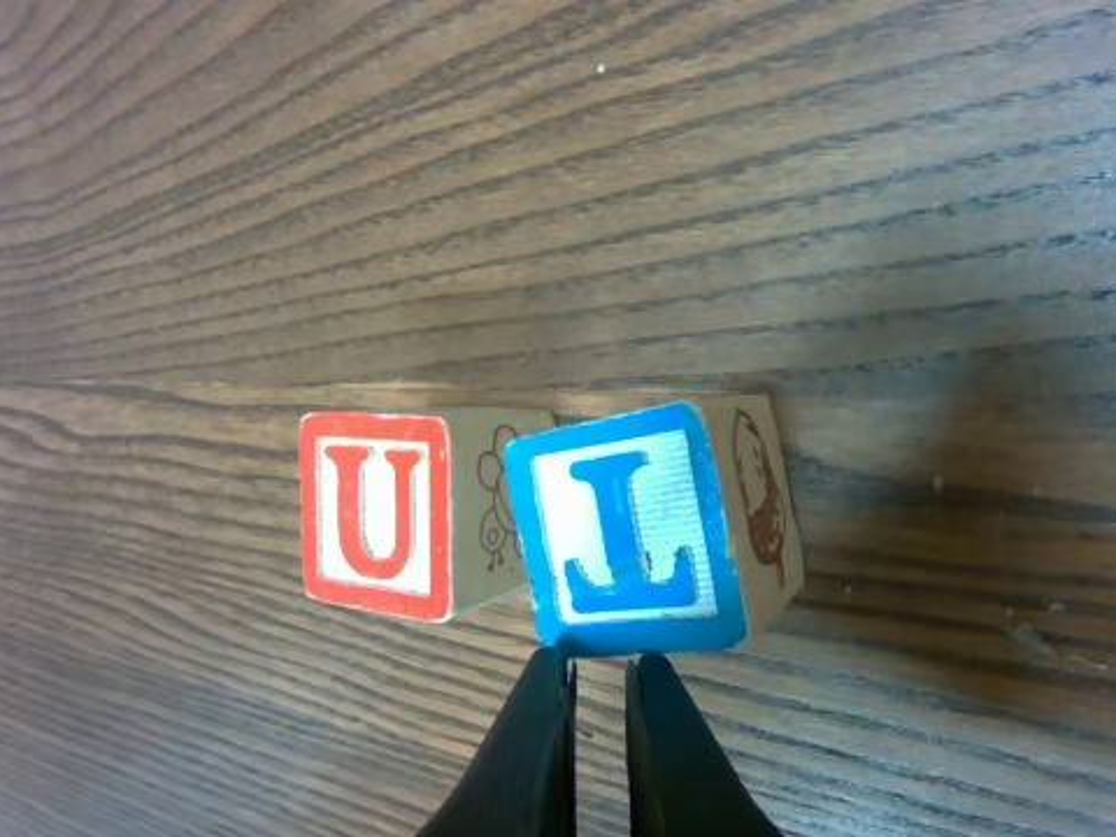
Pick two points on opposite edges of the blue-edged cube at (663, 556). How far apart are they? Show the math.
True size ≈ 3.0 cm
Opposite edges: (633, 412), (682, 648)
Size in pixels = sqrt((682 - 633)^2 + (648 - 412)^2) = 241 px
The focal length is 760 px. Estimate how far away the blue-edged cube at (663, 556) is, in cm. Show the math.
Depth = focal length * true size / size in pixels = 760 * 3.0 / 241 = 9.5 cm
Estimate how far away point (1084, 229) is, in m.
0.10
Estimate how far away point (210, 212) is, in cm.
17.5
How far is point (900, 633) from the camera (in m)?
0.11
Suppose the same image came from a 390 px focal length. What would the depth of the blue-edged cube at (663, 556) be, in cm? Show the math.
Depth = focal length * true size / size in pixels = 390 * 3.0 / 241 = 4.9 cm
